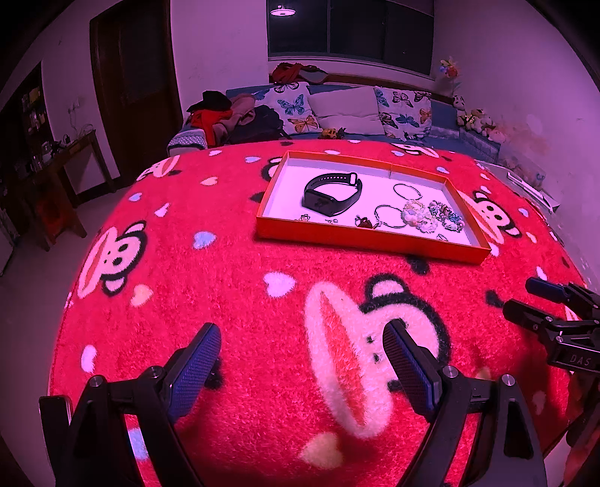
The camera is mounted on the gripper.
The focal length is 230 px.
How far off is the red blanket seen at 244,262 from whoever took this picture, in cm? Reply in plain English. From where the picture was taken, the red blanket seen at 244,262 is about 24.5 cm away.
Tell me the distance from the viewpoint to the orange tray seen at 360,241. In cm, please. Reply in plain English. The orange tray seen at 360,241 lies at roughly 25.0 cm from the camera.
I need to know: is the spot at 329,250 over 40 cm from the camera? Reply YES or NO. NO
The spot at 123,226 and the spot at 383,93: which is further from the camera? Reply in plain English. Comparing the spot at 123,226 with the spot at 383,93, the object at greater depth is the spot at 383,93.
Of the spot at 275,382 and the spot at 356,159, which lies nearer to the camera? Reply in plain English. Of the two, the spot at 275,382 and the spot at 356,159, the one nearest the camera is the spot at 275,382.
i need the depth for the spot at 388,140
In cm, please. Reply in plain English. In camera coordinates, the spot at 388,140 has a depth of 150.1 cm.
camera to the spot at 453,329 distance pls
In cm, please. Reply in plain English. The z-distance from the camera to the spot at 453,329 is 18.5 cm.
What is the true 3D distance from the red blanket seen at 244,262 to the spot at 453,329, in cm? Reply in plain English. Measured in 3D, the distance from the red blanket seen at 244,262 to the spot at 453,329 is 23.0 cm.
